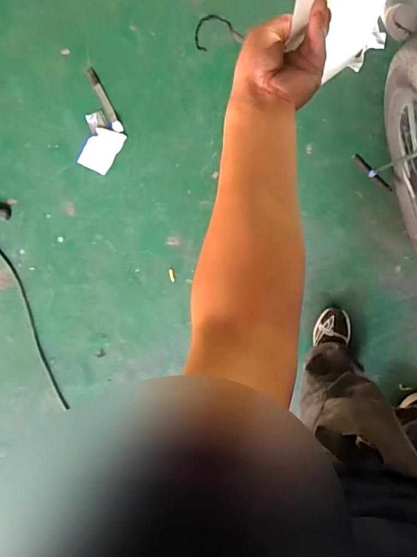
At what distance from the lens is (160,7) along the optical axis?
137.3cm

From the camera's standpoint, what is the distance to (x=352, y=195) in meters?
1.307

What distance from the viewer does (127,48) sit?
1.427 m

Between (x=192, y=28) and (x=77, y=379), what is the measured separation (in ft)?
4.169

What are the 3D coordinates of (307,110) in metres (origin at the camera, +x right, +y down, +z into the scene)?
(0.308, -0.522, 1.283)

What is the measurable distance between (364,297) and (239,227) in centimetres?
106.6

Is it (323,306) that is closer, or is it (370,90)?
(370,90)

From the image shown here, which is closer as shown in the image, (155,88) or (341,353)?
(341,353)

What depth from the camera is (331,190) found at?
131.9 centimetres

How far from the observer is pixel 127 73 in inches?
57.18

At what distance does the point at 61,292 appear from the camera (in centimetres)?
164.0

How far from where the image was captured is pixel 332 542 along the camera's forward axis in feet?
0.823

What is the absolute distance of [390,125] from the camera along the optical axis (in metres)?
1.043

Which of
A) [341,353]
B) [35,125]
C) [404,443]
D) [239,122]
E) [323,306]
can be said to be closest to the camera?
[239,122]

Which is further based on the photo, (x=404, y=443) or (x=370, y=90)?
(x=370, y=90)

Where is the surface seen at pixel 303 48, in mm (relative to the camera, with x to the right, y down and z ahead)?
(104, -252, 447)

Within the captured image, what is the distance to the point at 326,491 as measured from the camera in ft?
0.894

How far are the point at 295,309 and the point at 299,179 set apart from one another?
1.027 meters

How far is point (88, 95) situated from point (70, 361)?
36.24 inches

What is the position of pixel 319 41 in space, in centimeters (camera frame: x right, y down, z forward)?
(11.4, -24.5, 42.0)

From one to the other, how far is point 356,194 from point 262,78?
974 mm

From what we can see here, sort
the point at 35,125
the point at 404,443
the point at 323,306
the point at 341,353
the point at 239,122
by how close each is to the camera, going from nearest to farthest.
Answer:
the point at 239,122, the point at 404,443, the point at 341,353, the point at 323,306, the point at 35,125

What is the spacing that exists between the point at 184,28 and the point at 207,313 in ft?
4.255
